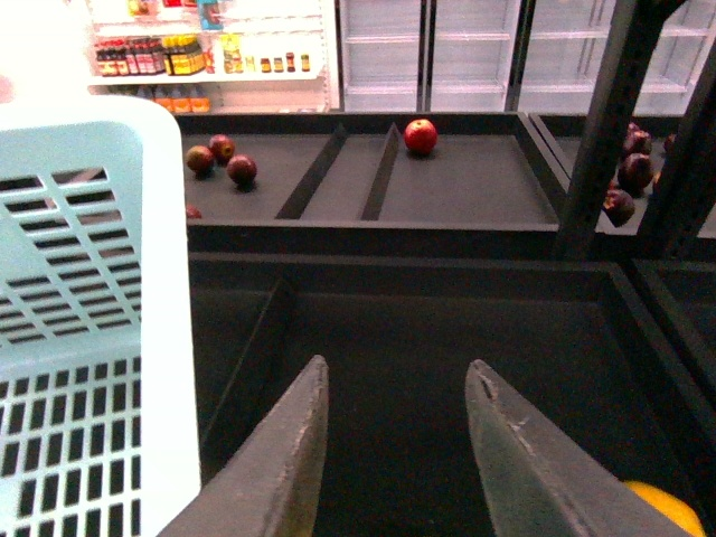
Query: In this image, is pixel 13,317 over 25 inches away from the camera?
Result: no
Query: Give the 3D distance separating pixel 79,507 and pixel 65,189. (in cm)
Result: approx. 20.8 centimetres
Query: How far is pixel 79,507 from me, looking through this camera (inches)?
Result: approx. 11.5 inches
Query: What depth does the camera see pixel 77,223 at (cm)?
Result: approx. 26.6 centimetres
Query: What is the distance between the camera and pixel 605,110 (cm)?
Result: approx. 63.3 centimetres
